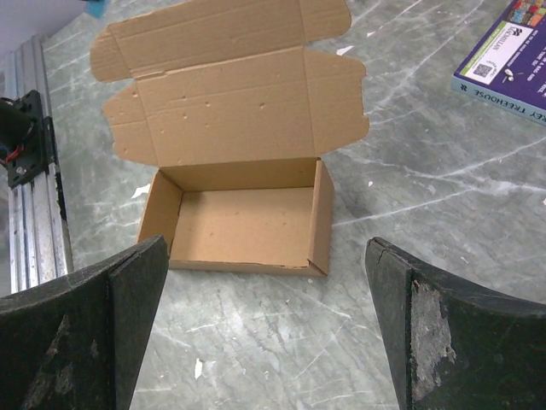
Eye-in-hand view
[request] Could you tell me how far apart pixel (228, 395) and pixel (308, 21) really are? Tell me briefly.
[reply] The real-world distance between pixel (228, 395) and pixel (308, 21) is approximately 0.31 meters.
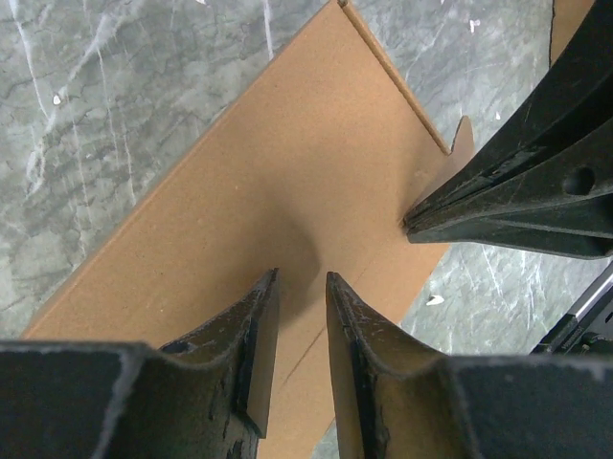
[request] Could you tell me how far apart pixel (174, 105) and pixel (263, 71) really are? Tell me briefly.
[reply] The real-world distance between pixel (174, 105) and pixel (263, 71) is approximately 0.06 meters.
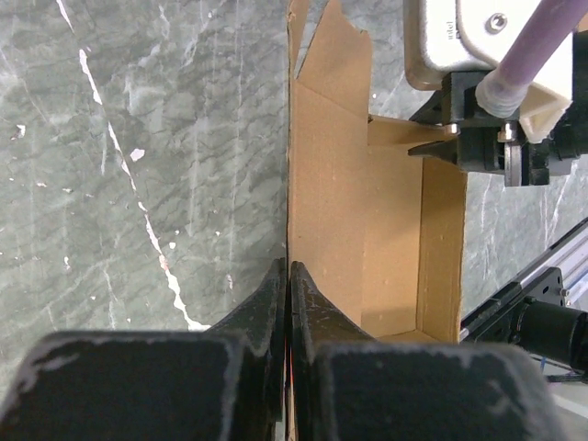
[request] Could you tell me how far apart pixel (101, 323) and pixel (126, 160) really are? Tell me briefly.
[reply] The real-world distance between pixel (101, 323) and pixel (126, 160) is approximately 0.10 meters.
